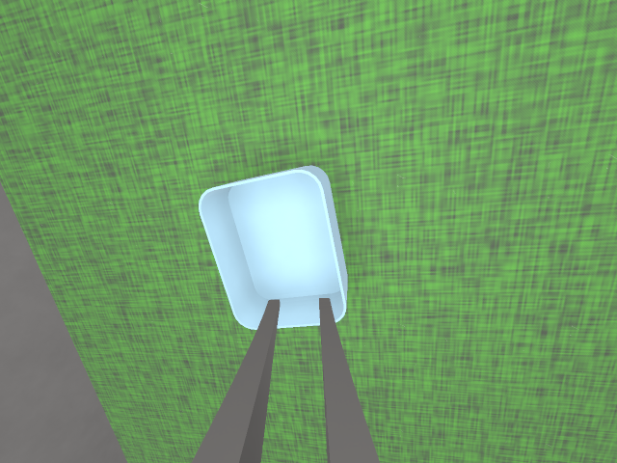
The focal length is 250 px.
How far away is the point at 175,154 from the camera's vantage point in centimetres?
28.6

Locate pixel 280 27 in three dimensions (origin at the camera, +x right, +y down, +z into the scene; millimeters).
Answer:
(-26, -186, 231)

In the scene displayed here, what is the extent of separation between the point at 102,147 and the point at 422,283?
400 mm

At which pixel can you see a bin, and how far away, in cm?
[278,246], 29.5 cm

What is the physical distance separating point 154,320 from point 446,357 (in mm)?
394

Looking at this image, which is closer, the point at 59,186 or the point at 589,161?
the point at 589,161

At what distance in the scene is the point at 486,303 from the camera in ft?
0.91

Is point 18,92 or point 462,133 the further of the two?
point 18,92

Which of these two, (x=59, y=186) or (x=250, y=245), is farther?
(x=59, y=186)

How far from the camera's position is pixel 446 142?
236mm

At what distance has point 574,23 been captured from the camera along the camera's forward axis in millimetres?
197

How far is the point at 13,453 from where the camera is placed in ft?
1.41

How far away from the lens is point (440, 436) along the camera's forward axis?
0.34m

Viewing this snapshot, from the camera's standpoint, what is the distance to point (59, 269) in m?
0.37

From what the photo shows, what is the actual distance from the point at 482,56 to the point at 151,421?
2.208 feet

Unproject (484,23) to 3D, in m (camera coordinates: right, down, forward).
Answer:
(0.143, -0.169, 0.206)

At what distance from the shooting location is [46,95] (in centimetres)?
29.1

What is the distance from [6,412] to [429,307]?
68.8cm
